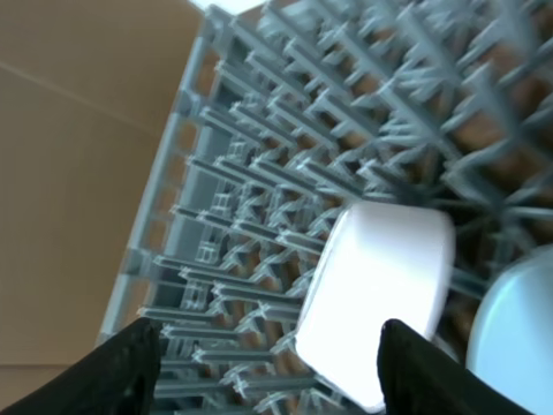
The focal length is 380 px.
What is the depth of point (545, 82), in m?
0.24
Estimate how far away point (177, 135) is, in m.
0.43
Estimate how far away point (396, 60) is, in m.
0.33
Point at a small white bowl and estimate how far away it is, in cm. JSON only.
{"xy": [381, 274], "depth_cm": 17.9}
